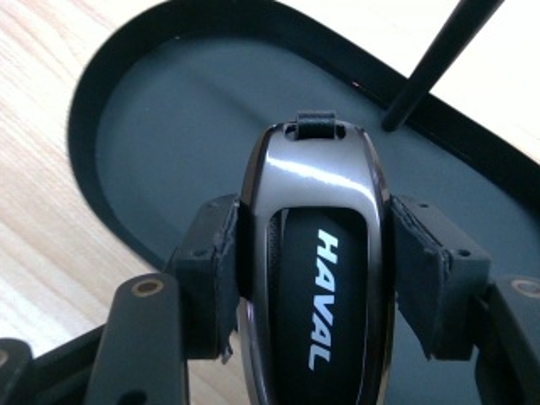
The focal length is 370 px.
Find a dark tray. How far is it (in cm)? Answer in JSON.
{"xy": [208, 71], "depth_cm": 22.6}
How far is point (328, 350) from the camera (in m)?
0.089
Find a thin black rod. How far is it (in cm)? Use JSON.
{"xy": [434, 70], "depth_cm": 16.6}
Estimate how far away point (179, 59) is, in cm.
22.7
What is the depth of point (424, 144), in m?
0.219
